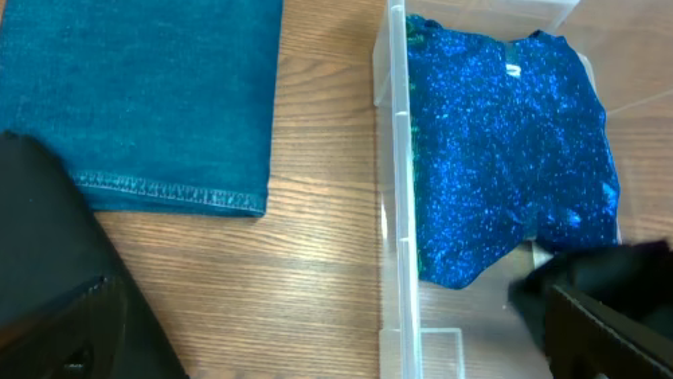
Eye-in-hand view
Is the target, the sparkly blue cloth located at (x=516, y=184), left or right of where the fingers are?
right
The gripper tips — how far from the black cloth located at (x=6, y=243)?
around 30.3 cm
The sparkly blue cloth located at (x=516, y=184) is how far from the camera?
around 36.9 cm
